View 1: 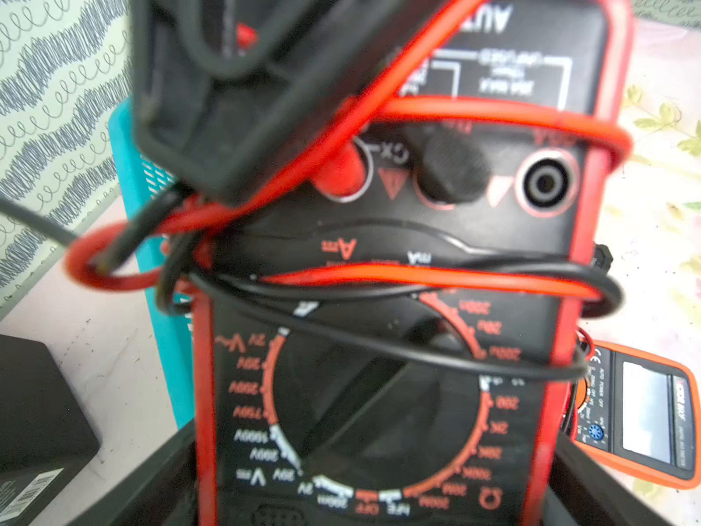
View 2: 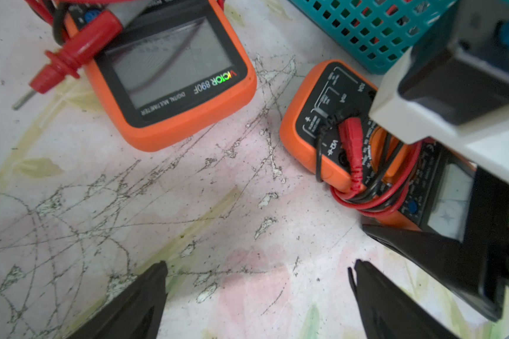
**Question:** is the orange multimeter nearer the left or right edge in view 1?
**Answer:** right

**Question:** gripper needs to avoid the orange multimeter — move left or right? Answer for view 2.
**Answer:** right

